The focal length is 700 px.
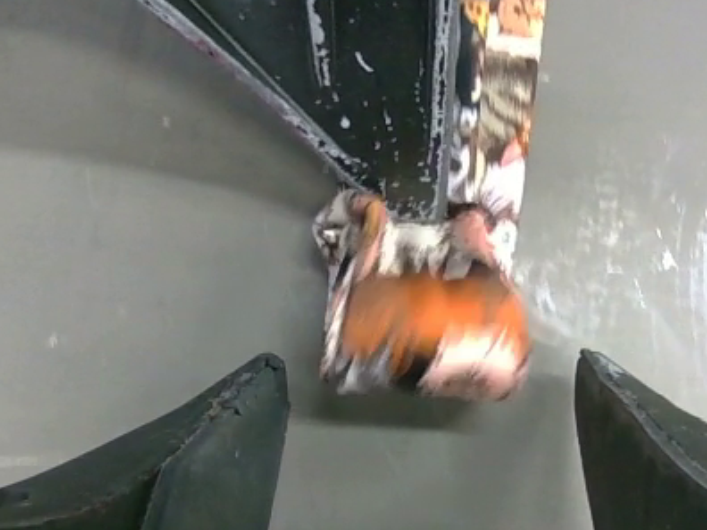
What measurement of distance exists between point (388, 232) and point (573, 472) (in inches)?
2.63

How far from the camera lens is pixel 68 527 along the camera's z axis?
6.5 cm

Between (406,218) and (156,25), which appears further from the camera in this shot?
(156,25)

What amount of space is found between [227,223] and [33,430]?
0.197 ft

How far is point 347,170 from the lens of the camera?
0.140 metres

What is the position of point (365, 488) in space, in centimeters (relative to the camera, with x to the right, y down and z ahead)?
(0.3, 4.8, 14.9)

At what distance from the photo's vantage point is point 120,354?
0.156 metres

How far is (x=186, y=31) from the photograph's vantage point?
0.121 meters

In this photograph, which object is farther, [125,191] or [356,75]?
[125,191]

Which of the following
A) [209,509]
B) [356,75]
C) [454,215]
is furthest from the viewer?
[454,215]

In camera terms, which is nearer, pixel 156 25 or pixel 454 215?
pixel 454 215

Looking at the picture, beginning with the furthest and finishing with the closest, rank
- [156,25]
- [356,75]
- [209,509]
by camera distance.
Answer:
[156,25] > [356,75] > [209,509]

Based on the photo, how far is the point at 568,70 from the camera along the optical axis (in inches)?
6.56

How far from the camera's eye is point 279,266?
0.521 feet

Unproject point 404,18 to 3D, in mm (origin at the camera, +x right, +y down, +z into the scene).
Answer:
(9, -43, 121)

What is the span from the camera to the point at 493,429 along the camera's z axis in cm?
15.1

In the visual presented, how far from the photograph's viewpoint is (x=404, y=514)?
148 millimetres

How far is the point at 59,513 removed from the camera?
0.230 feet

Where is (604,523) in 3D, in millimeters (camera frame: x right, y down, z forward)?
(44, 46, 118)

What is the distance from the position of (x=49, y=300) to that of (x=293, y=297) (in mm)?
53

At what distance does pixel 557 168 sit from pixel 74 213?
11.1 centimetres
